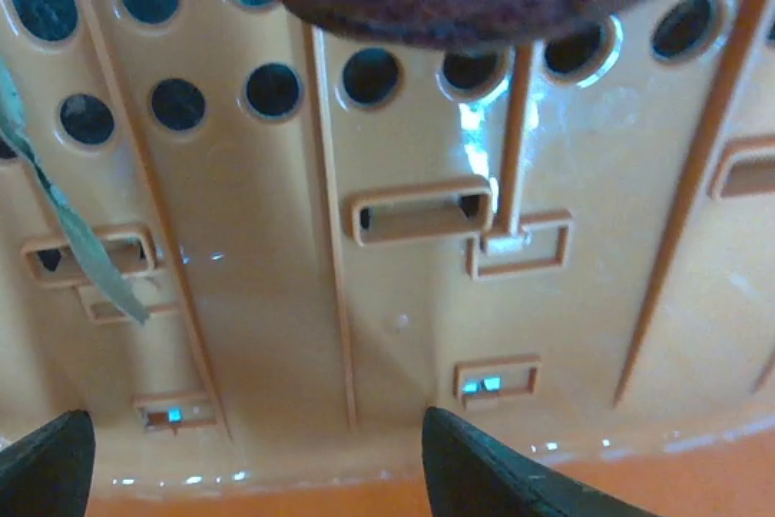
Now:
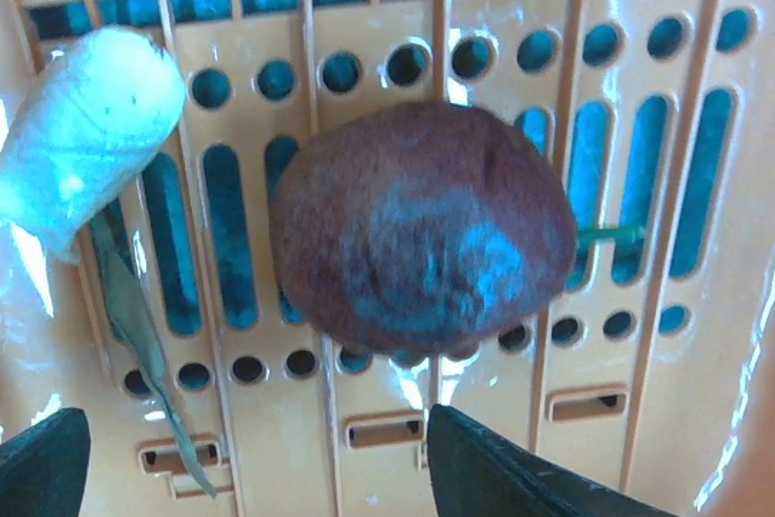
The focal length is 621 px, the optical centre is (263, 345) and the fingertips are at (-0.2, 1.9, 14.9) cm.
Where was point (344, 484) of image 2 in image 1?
[352, 299]
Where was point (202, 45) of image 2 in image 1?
out of view
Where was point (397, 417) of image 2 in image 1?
[444, 191]
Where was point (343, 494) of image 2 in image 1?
[350, 314]
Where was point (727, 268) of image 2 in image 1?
out of view
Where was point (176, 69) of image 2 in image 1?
out of view
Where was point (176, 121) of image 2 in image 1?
out of view
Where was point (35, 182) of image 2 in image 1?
out of view
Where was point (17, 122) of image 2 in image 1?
out of view
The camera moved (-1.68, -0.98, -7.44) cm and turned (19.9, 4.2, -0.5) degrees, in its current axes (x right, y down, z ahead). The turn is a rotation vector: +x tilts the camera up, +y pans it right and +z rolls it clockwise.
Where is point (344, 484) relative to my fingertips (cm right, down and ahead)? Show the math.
In image 1: (352, 299)
Lens distortion: small
Without the rotation = (352, 299) rotated by (-19.9, -4.2, 0.5) degrees = (307, 519)
Disparity in x = 307 - 344 = -37 px
Pixels from centre = 307 - 263 = 44 px
Depth = (focal length · move right - pixels from centre · move ahead) / disparity = (621 · (-1.68) - 44 · (-7.44)) / (-37) = (-1043.28 - (-327.36)) / (-37) = -715.92 / (-37) = 19.3 cm
Right of the camera = (x - centre x) · depth / focal length = (344 - 263) · 19.3 / 621 = 2.5 cm
Down from the camera = (y - centre y) · depth / focal length = (484 - 345) · 19.3 / 621 = 4.3 cm
From the fingertips = (right, down, depth) - fingertips = (2.5, 4.3, 19.3) - (-0.2, 1.9, 14.9) = (2.7, 2.4, 4.4) cm
Between the fingers? no
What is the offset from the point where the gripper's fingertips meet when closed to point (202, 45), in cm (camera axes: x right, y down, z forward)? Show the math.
In image 1: out of view, so can't triangulate
Estimated depth ≈ 14.2 cm
Right of the camera = (x - centre x) · depth / focal length = (202 - 263) · 14.2 / 621 = -1.4 cm
Down from the camera = (y - centre y) · depth / focal length = (45 - 345) · 14.2 / 621 = -6.9 cm
From the fingertips = (right, down, depth) - fingertips = (-1.4, -6.9, 14.2) - (-0.2, 1.9, 14.9) = (-1.2, -8.8, -0.7) cm
Between the fingers? no
